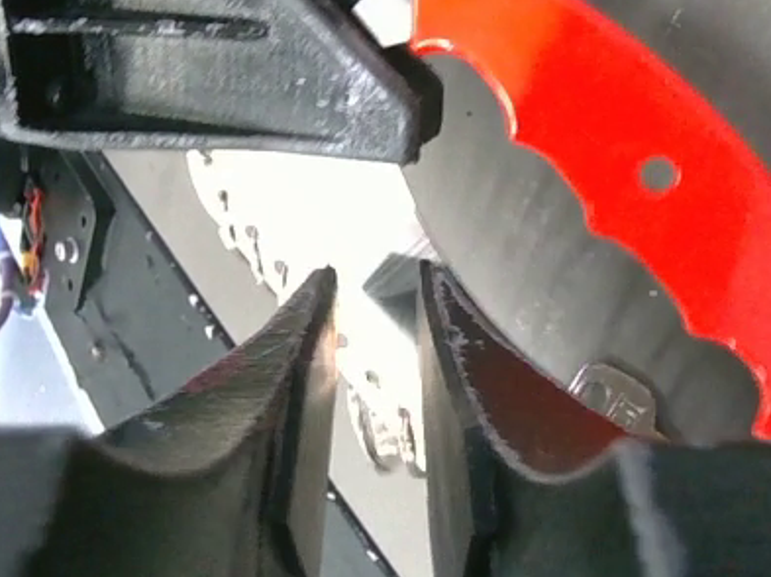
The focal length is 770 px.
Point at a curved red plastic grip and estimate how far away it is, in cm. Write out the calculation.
Pixel: (669, 183)
Opposite edges: (603, 236), (728, 125)
Apparent span = √((728 - 603)² + (236 - 125)²) = 167 px
Real span ≈ 2.8 cm
Depth = focal length · real span / apparent span = 770 · 2.8 / 167 = 12.9 cm
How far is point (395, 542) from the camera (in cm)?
23.6
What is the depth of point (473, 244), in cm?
20.5
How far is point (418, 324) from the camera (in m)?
0.13
